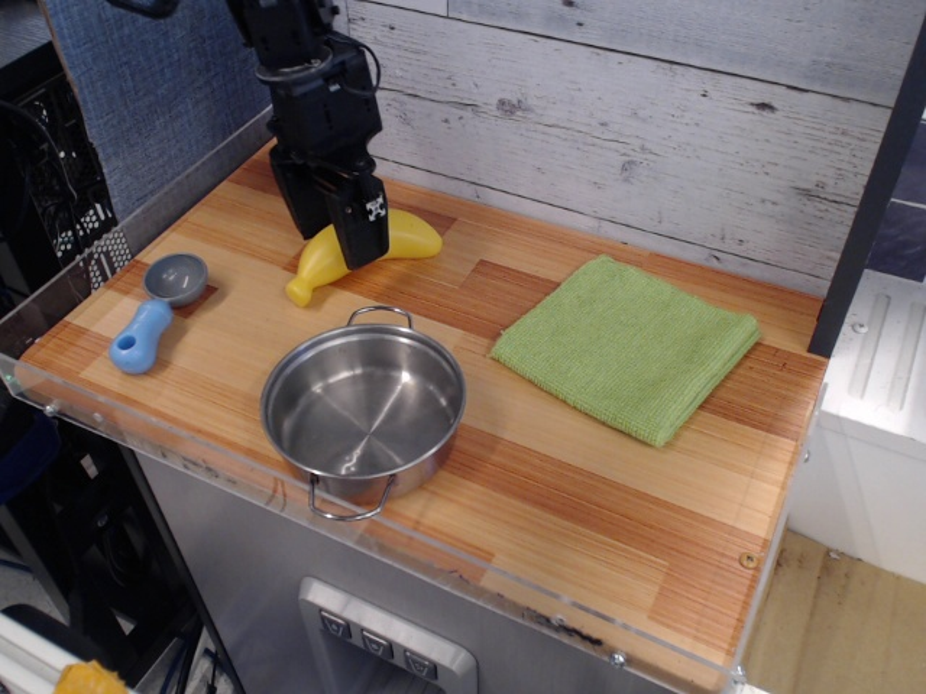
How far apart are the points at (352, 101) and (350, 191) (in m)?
0.048
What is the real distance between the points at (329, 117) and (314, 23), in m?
0.046
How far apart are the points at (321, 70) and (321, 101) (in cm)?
1.8
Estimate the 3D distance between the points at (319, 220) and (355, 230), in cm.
7.2
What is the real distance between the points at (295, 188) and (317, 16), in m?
0.107
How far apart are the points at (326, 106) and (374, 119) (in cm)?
3.1
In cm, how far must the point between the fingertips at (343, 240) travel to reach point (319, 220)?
2.7
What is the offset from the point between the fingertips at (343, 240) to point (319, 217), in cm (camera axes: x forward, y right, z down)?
1.4, -1.7, -1.6
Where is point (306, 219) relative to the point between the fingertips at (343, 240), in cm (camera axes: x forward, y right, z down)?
0.9, -2.3, -1.4
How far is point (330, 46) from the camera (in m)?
0.453
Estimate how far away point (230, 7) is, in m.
0.419
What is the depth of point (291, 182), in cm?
50.2
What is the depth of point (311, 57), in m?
0.430
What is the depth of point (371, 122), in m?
0.469
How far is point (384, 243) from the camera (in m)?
0.487
